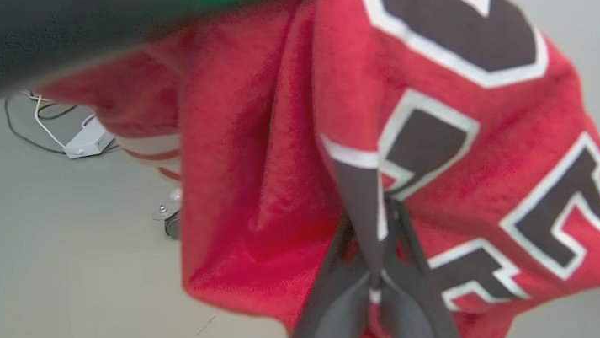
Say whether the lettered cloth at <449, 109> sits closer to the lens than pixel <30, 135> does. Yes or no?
yes

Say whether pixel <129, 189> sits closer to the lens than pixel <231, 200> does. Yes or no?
no

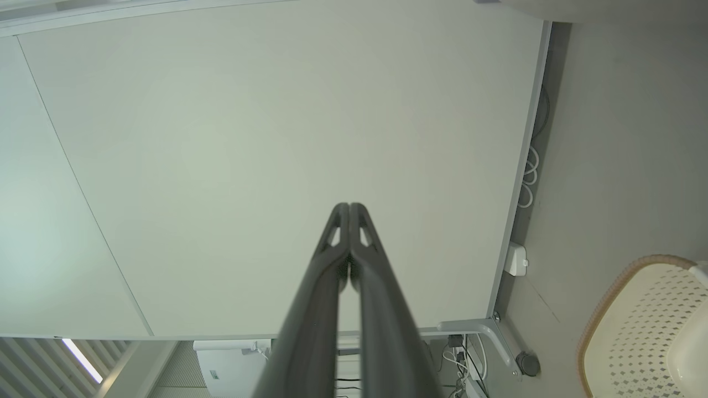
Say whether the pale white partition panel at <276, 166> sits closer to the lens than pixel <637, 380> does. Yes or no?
no

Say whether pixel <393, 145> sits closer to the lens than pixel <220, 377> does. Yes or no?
yes

